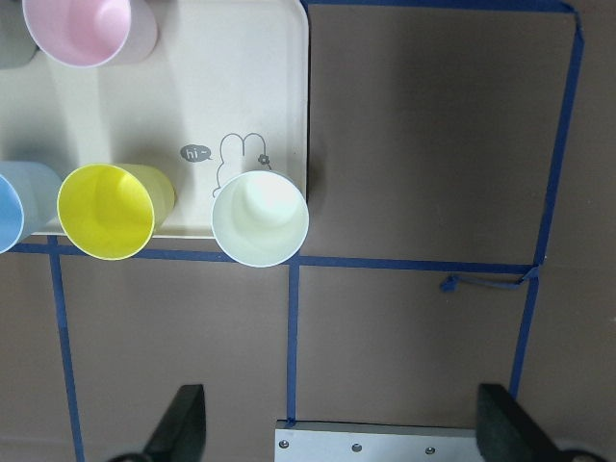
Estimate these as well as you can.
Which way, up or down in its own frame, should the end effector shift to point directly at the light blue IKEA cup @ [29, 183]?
up
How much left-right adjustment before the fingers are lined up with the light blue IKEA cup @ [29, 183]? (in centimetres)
24.7 left
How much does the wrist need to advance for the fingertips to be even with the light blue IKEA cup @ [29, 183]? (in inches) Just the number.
8.6
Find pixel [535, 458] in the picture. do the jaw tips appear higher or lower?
higher
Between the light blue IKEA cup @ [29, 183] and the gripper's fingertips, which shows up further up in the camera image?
the light blue IKEA cup @ [29, 183]
